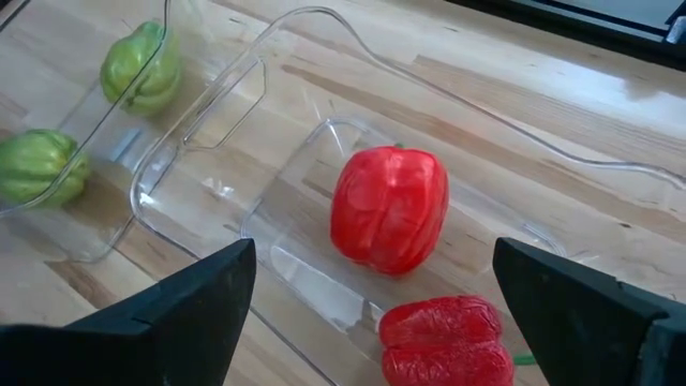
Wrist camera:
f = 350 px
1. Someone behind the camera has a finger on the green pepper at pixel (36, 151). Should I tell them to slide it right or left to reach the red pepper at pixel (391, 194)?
right
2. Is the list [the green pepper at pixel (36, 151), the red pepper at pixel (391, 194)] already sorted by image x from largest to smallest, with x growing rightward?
no
